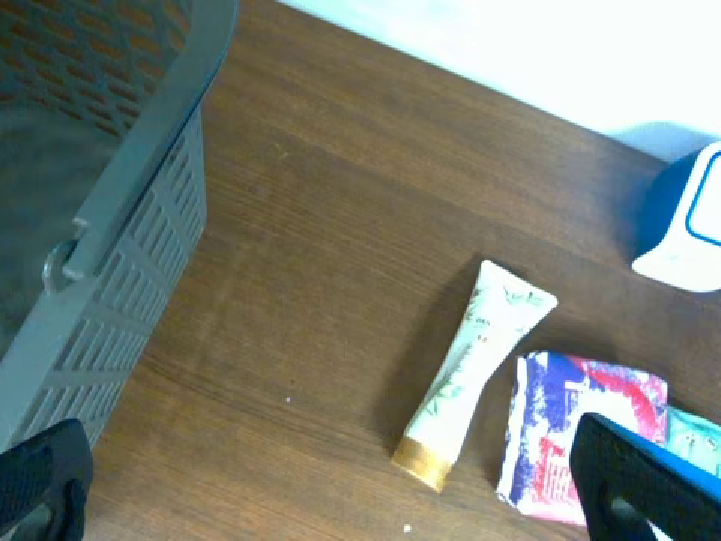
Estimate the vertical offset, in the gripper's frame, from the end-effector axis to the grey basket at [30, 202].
5.9 cm down
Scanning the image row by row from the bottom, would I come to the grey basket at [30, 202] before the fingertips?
No
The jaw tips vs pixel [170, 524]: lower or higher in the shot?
Higher
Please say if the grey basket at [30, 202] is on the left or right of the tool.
Left
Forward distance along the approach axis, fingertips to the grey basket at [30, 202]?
33.7 cm
